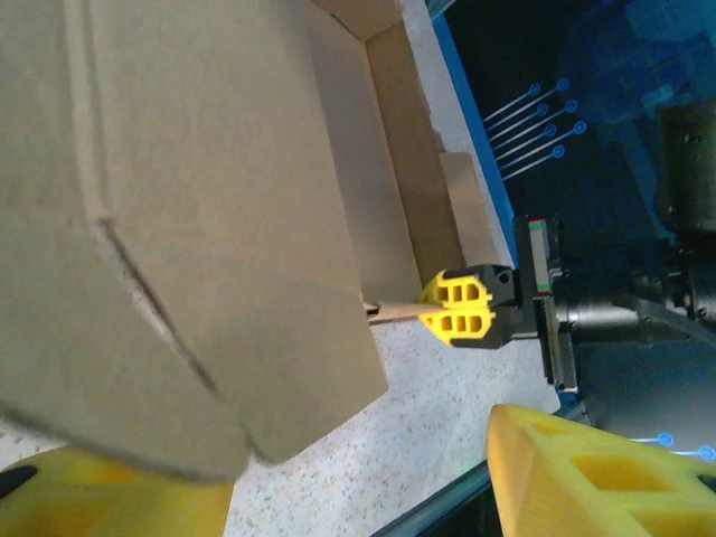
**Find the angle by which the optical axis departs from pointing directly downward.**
47 deg

